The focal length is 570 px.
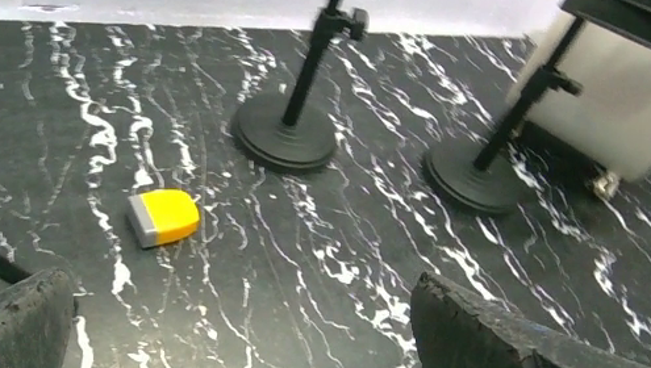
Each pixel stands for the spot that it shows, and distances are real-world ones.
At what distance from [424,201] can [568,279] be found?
159 mm

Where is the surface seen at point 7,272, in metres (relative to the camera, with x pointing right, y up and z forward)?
(-0.193, -0.054, 0.319)

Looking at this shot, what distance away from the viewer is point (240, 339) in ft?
1.38

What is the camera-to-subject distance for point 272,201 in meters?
0.53

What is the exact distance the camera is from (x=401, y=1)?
84.4 cm

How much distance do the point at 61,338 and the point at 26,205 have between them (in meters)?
0.35

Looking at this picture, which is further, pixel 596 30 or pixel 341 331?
pixel 596 30

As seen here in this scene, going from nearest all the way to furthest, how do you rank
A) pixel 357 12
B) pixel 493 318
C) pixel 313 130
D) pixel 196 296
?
pixel 493 318, pixel 196 296, pixel 357 12, pixel 313 130

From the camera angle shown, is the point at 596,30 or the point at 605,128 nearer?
the point at 596,30

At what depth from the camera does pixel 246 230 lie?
1.628ft

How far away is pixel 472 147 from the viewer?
2.239 ft

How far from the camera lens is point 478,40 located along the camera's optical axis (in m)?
0.92

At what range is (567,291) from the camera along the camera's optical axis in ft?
1.91

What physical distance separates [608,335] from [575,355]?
0.53 metres

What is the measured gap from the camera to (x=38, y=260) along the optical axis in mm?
405

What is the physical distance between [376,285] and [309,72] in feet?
0.68

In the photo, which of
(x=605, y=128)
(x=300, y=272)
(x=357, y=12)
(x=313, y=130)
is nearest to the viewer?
(x=300, y=272)

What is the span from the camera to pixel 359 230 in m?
0.54

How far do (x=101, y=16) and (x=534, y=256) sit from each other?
0.55m

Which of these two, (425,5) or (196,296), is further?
(425,5)

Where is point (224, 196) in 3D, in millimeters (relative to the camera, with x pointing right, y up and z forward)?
(-94, -12, 517)

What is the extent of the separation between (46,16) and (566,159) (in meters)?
0.65

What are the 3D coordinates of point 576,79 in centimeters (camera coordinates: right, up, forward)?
(25.7, 10.8, 63.4)
